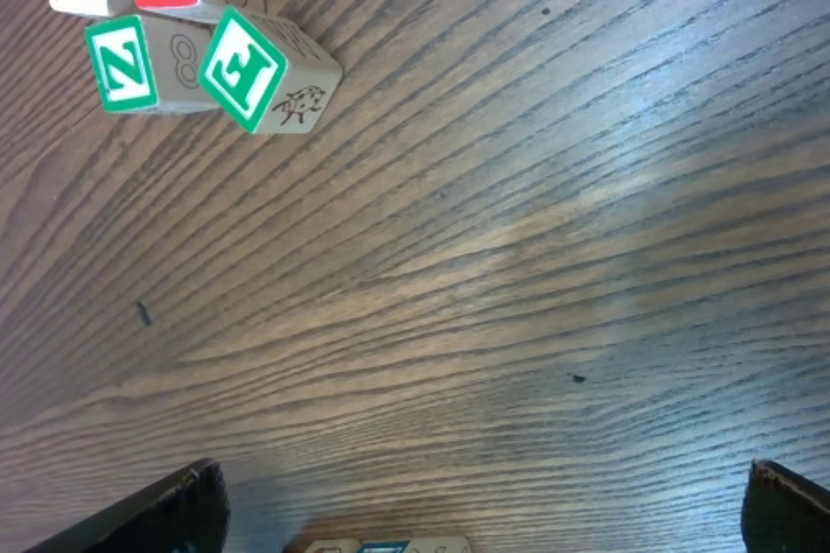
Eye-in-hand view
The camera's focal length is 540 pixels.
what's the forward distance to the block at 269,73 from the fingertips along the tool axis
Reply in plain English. Close to 11cm.
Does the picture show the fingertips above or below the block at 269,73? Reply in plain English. In the picture, the fingertips are below the block at 269,73.
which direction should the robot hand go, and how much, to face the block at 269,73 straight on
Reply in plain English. You'd go 7cm to the left and 6cm up.
